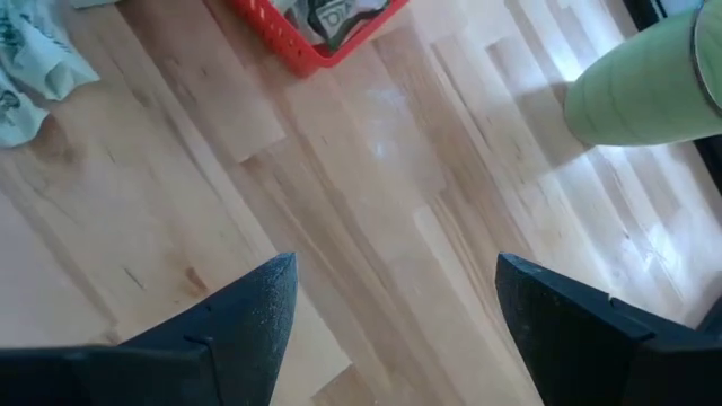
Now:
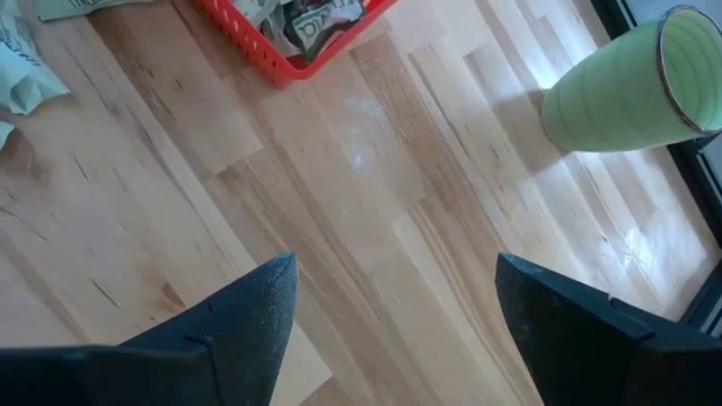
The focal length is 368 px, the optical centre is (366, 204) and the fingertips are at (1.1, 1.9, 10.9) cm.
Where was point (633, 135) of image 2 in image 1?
[661, 129]
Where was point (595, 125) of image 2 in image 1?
[621, 119]
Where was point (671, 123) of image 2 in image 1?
[704, 117]
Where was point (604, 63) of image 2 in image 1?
[633, 55]
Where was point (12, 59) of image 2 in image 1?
[47, 46]
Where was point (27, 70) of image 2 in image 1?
[60, 56]
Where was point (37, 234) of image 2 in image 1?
[71, 218]
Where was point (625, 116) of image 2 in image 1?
[654, 110]
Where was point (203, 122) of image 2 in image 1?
[227, 110]
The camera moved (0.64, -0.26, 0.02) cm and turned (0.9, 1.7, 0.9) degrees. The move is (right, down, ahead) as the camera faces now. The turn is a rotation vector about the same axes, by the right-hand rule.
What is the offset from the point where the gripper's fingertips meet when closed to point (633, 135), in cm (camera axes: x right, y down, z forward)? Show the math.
Same point in image 1: (661, 129)
Lens distortion: small
Corrected for the turn = (661, 129) rotated by (-0.9, -1.7, -0.9) degrees = (641, 132)
Shift in x = 641 - 633 = 8 px, too small to triangulate
Estimated depth ~ 25.7 cm
Right of the camera ~ 18.9 cm
Down from the camera ~ -4.9 cm
From the fingertips = (right, down, depth) - fingertips = (18.9, -4.9, 25.7) - (1.1, 1.9, 10.9) = (17.8, -6.8, 14.8) cm
Would the fingertips close on that exact spot? no
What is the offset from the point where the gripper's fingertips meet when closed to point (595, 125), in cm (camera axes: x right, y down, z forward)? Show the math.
Same point in image 1: (621, 119)
Lens distortion: small
Corrected for the turn = (621, 119) rotated by (-0.9, -1.7, -0.9) degrees = (603, 123)
Shift in x = 603 - 595 = 8 px, too small to triangulate
Estimated depth ~ 27.3 cm
Right of the camera = (x - centre x) * depth / focal length = (595 - 366) * 27.3 / 368 = 17.0 cm
Down from the camera = (y - centre y) * depth / focal length = (125 - 204) * 27.3 / 368 = -5.9 cm
From the fingertips = (right, down, depth) - fingertips = (17.0, -5.9, 27.3) - (1.1, 1.9, 10.9) = (15.9, -7.8, 16.4) cm
Would the fingertips close on that exact spot? no
